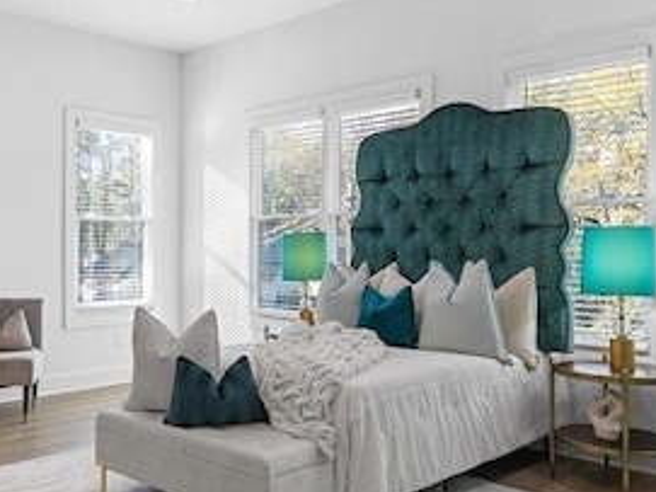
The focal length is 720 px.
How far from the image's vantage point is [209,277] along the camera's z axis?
21.1 feet

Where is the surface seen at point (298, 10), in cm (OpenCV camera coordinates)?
(-26, -182, 566)

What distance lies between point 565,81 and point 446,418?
2.21 m

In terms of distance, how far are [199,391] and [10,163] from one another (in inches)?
132

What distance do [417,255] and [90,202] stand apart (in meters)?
2.93

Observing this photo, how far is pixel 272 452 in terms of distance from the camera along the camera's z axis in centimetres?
272

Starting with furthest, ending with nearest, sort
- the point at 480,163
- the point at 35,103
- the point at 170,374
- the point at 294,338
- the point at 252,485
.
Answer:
the point at 35,103, the point at 480,163, the point at 294,338, the point at 170,374, the point at 252,485

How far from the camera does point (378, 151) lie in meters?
5.00

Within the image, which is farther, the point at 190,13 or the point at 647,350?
the point at 190,13

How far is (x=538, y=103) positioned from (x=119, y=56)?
11.7 feet

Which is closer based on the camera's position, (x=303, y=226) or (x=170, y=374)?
(x=170, y=374)

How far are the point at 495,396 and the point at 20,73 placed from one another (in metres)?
4.23

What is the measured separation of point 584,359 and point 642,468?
627 millimetres

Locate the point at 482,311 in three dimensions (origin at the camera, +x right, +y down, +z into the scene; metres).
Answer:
(0.78, 0.35, 3.93)

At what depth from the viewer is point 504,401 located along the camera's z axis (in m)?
3.82

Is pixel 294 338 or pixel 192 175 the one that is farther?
pixel 192 175

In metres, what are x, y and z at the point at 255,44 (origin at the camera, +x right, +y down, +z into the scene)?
(-0.64, -1.69, 6.11)

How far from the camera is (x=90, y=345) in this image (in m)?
5.94

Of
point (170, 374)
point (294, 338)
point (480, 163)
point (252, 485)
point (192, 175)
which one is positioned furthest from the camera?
point (192, 175)

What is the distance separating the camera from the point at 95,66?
5.99 metres

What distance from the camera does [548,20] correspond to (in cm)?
450

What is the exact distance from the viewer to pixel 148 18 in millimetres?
5607

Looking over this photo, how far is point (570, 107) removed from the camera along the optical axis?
4465mm
